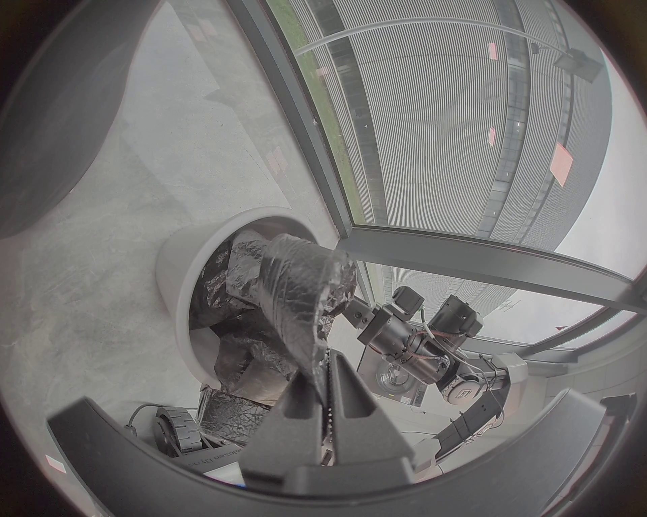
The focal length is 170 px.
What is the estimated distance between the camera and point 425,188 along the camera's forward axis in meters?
0.531

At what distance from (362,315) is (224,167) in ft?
1.249

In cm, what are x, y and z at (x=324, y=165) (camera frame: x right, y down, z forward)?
(0.1, -31.8, 54.1)

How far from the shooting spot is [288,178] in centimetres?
47.5

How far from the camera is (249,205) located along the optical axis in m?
0.392

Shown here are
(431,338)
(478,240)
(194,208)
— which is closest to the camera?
(431,338)

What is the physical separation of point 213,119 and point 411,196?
2.082ft

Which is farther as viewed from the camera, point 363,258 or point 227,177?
point 363,258

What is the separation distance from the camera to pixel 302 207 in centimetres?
55.5

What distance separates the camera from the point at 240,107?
29.1 cm

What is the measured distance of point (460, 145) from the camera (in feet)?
1.185

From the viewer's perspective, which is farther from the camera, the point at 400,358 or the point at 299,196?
the point at 299,196

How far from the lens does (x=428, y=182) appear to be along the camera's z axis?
50.6 centimetres

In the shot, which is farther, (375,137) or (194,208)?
(375,137)

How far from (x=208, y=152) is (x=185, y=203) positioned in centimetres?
11.1

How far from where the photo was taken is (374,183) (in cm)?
60.2

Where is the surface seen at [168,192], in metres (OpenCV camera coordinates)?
(-0.276, -0.120, 0.233)

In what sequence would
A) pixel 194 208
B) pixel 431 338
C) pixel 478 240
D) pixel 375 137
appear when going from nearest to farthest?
pixel 431 338 < pixel 194 208 < pixel 375 137 < pixel 478 240

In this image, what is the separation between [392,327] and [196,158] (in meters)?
0.433

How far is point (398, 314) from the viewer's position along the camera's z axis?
0.213 metres

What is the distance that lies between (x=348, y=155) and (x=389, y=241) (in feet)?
1.243

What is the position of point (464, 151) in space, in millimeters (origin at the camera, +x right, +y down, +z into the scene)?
(405, -313, 368)

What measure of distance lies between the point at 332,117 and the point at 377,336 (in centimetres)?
58.3
